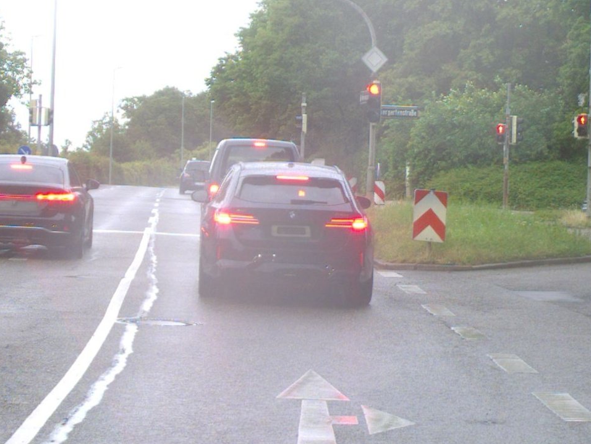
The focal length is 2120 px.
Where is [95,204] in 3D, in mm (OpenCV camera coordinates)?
(-2799, -248, 29762)

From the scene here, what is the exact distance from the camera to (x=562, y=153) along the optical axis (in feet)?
240

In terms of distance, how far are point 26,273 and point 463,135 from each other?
49.8 m

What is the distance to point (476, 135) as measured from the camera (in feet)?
246

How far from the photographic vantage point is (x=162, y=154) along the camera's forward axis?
2222 centimetres

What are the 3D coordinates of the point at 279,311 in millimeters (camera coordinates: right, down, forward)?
(-167, 918, 21857)

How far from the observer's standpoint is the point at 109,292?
2296 cm

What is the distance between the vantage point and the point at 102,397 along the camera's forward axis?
44.9ft

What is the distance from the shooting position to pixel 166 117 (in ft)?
72.5

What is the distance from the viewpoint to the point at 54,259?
95.6 feet

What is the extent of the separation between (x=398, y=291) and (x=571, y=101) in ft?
163

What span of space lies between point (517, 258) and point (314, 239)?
392 inches

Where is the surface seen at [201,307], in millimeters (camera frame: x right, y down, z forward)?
(-975, 876, 22026)

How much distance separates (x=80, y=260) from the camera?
29.6 m

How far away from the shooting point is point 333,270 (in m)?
22.3

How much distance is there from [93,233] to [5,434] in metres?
17.6
